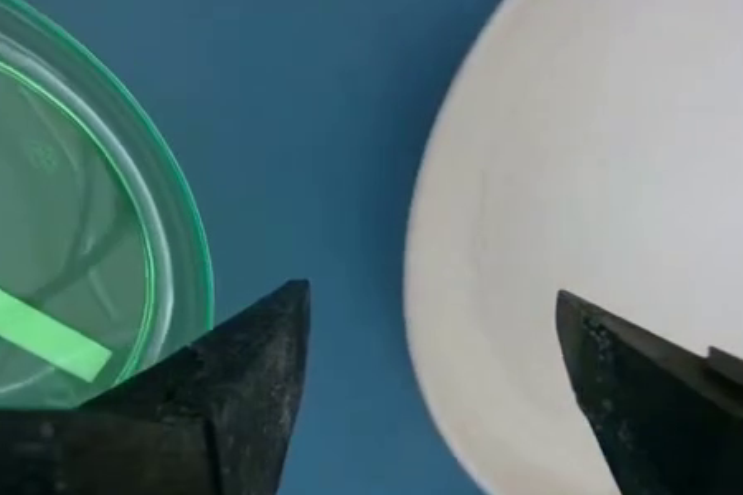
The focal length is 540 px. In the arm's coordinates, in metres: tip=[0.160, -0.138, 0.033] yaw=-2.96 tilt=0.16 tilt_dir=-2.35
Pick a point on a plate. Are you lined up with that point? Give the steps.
Plate: pixel (659, 174)
Spot straight below the gripper: (387, 229)
Offset right in the image ~ 0.078 m
Offset up in the image ~ 0.015 m
Image right, in the arm's axes = (cos(yaw), sin(yaw)) = (cos(-2.96), sin(-2.96)) = (-0.984, -0.181)
Image up, in the arm's axes = (-sin(yaw), cos(yaw)) = (0.181, -0.984)
Move = offset right * image right + offset up * image up = 0.078 * (-0.984, -0.181) + 0.015 * (0.181, -0.984) = (-0.074, -0.029) m
Target = tip + move = (0.160, -0.138) + (-0.074, -0.029) = (0.086, -0.167) m
Length of the move = sqrt((-0.074)**2 + (-0.029)**2) = 0.079 m
Lined up (within 0.02 m)? 0.079 >= 0.02, so no
